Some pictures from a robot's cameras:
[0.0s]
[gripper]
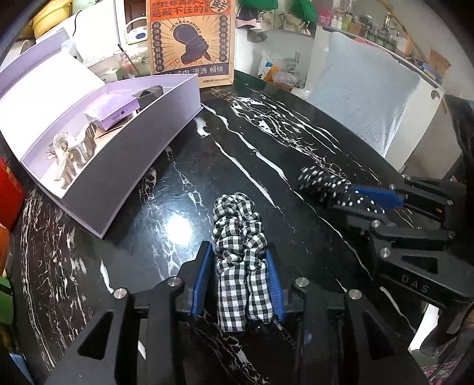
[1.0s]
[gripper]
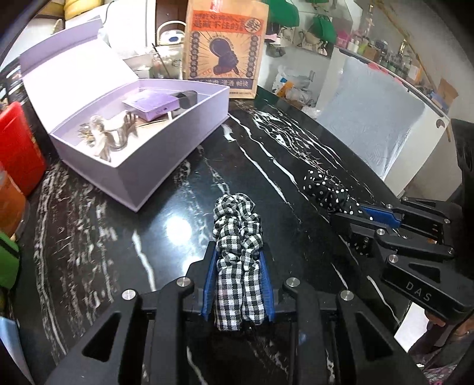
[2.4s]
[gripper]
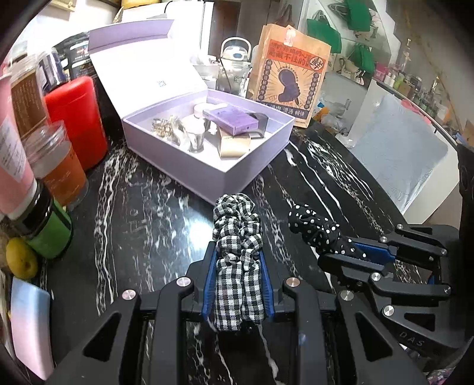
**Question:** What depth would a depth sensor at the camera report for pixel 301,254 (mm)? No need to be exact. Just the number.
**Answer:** 192

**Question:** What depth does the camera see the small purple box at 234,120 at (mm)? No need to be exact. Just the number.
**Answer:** 256

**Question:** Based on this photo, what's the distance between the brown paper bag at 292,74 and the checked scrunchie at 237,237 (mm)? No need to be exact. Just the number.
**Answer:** 380

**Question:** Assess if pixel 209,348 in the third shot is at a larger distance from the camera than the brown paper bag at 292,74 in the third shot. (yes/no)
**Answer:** No.

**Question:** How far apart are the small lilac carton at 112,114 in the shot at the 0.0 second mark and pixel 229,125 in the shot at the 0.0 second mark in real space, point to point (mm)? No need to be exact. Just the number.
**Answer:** 144

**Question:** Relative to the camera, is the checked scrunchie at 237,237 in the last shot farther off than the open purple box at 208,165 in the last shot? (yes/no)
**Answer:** No.

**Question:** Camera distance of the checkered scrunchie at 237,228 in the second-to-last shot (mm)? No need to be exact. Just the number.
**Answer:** 111

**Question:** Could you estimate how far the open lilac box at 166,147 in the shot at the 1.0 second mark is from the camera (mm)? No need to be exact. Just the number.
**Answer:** 174

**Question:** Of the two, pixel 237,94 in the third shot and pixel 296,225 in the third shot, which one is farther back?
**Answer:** pixel 237,94 in the third shot

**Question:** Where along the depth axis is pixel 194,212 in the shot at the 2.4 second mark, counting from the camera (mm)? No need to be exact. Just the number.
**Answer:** 214

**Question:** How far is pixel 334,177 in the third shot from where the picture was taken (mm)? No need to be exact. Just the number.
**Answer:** 296

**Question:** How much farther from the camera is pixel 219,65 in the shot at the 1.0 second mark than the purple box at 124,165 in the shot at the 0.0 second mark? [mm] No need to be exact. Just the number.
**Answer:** 143

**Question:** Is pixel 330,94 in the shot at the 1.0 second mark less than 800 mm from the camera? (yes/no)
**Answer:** No.

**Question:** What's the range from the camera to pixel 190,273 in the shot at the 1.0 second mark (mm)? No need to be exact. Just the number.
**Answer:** 87

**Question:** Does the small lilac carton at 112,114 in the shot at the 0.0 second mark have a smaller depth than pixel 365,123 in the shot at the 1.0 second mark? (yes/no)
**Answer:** Yes.

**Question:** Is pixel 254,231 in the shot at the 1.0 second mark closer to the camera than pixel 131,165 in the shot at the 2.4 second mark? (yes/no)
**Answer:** Yes.

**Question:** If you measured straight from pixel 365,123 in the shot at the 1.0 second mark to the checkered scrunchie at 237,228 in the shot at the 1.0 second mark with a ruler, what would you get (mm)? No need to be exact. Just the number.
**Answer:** 815

